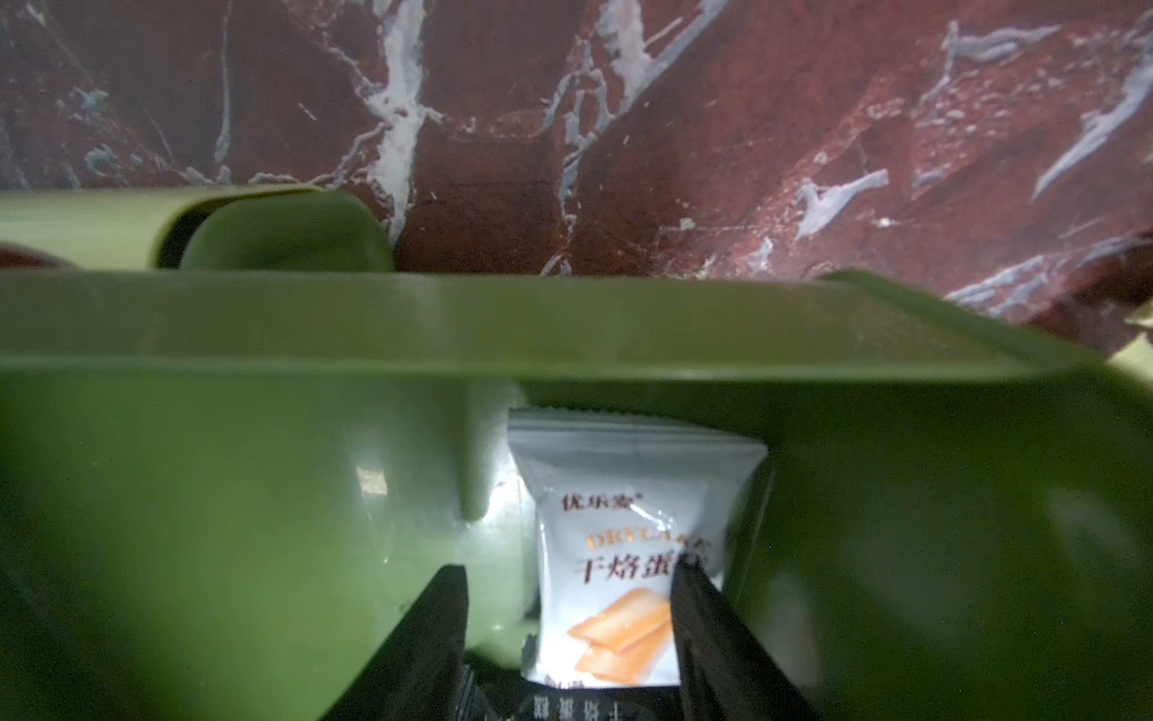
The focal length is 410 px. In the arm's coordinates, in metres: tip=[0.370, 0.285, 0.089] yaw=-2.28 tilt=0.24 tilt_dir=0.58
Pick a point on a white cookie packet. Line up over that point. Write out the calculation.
White cookie packet: pixel (634, 484)
Spot straight below the gripper: (569, 586)
Error right in the picture: about 0.013 m
Error up in the picture: about 0.027 m
Picture right, in the arm's axes = (cos(yaw), sin(yaw)) = (cos(-2.28), sin(-2.28)) = (-0.651, -0.759)
Picture up, in the arm's axes = (-sin(yaw), cos(yaw)) = (0.759, -0.651)
Move = error right * picture right + error up * picture up = 0.013 * (-0.651, -0.759) + 0.027 * (0.759, -0.651) = (0.012, -0.027) m
Goal = tip + move = (0.370, 0.285) + (0.012, -0.027) = (0.382, 0.258) m
Length of the move = sqrt(0.012^2 + (-0.027)^2) = 0.030 m
Lined up before moving (within 0.02 m)? 0.030 >= 0.02, so no
